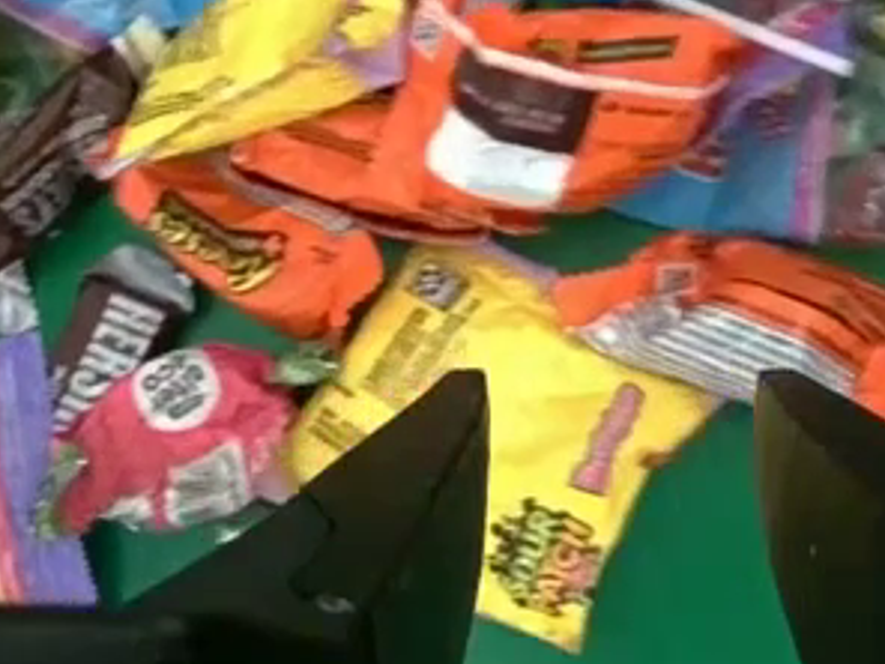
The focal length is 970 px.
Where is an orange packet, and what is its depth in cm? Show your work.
Location: (713, 312)
Edge pixels: (723, 395), (768, 246)
Span in the image = √((768 − 723)² + (395 − 246)²) = 156 px
Physical span ≈ 3.4 cm
Distance = focal length × physical span / span in the image = 970 × 3.4 / 156 = 21.1 cm
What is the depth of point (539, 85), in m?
0.183
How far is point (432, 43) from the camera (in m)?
0.187
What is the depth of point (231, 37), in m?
0.208
